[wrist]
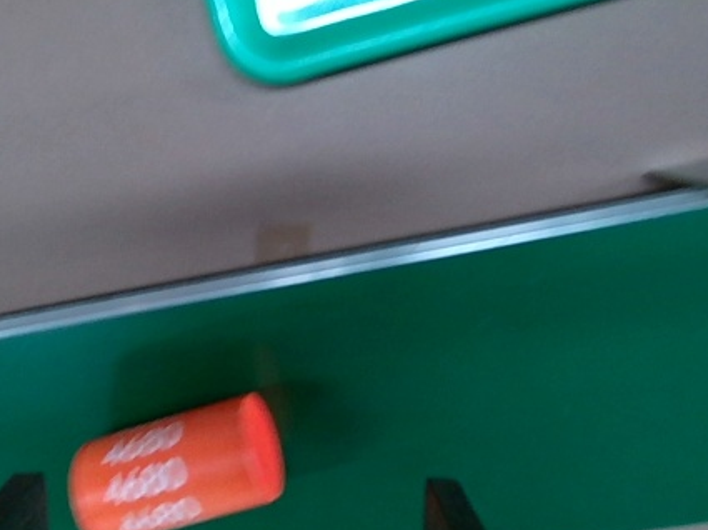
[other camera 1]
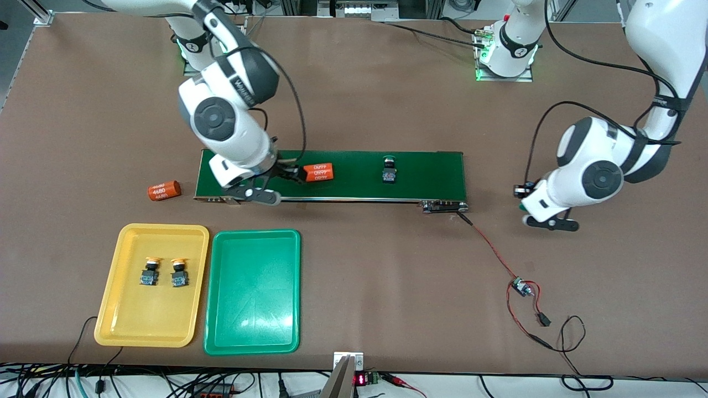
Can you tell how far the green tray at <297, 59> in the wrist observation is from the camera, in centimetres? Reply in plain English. The distance between the lens and the green tray at <297, 59> in the wrist observation is 29.6 centimetres.
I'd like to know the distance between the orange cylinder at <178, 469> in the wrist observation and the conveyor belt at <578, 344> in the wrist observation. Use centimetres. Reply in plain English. From the orange cylinder at <178, 469> in the wrist observation to the conveyor belt at <578, 344> in the wrist observation it is 17.3 centimetres.
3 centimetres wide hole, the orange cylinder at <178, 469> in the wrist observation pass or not nope
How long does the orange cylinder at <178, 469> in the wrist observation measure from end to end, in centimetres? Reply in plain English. At its longest, the orange cylinder at <178, 469> in the wrist observation measures roughly 9.0 centimetres.
